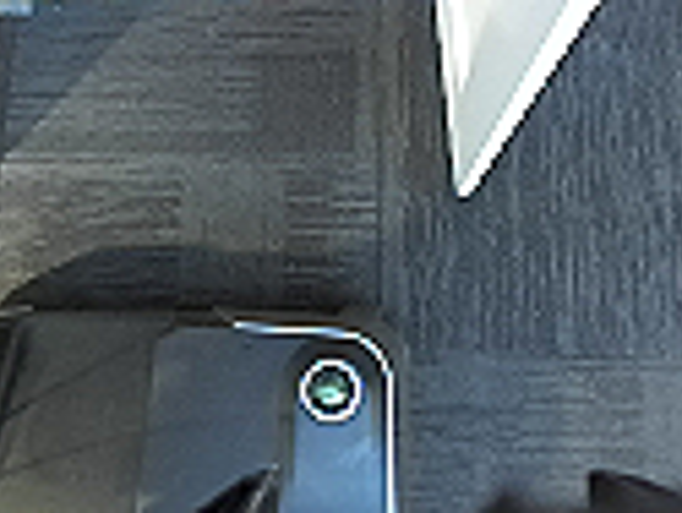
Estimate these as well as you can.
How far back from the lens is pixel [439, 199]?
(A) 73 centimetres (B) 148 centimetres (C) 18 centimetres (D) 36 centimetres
A
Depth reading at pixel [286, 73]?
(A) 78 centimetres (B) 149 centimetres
A
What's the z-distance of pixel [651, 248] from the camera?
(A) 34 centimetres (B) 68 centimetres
B
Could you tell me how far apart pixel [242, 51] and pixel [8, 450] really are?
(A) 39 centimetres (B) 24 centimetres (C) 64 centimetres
C
